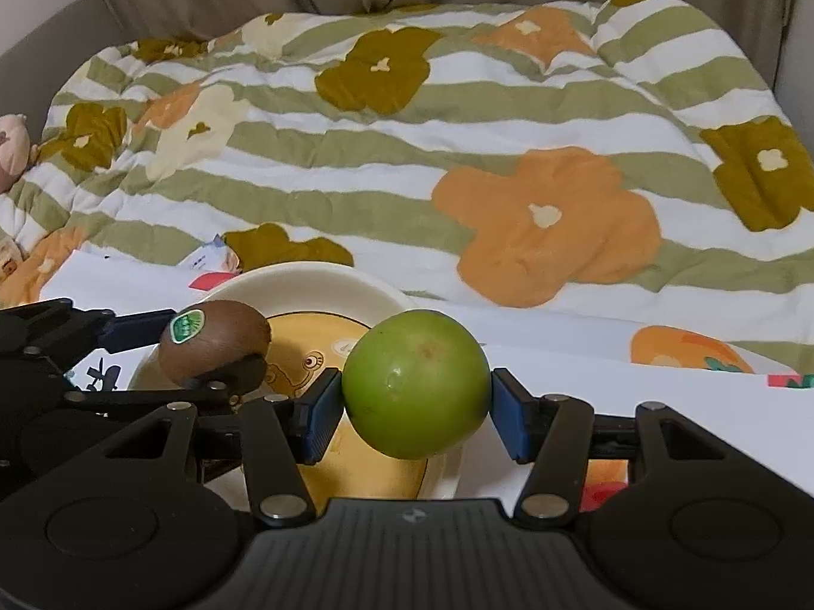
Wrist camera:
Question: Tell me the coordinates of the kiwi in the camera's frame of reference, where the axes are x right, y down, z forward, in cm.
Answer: (-9.5, 3.0, 19.7)

